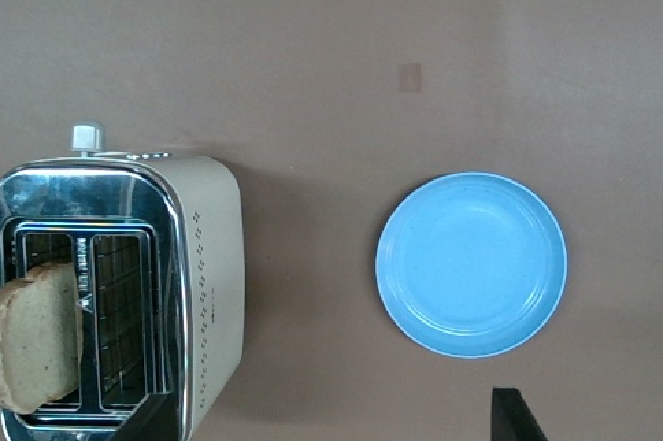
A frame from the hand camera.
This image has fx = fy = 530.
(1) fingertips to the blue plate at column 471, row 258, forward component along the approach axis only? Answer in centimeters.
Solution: 39.9 cm
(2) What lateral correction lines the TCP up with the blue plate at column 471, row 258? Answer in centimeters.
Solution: right by 11.6 cm
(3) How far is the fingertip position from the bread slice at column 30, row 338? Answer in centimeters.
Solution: 31.9 cm
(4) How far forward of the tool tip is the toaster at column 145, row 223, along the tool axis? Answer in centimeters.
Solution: 22.7 cm
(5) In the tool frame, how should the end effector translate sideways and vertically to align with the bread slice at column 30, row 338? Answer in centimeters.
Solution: left by 23.5 cm, down by 5.5 cm
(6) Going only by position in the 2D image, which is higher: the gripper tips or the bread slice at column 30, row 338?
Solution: the bread slice at column 30, row 338
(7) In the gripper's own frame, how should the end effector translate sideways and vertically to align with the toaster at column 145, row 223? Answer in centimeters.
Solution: left by 15.6 cm, up by 2.6 cm
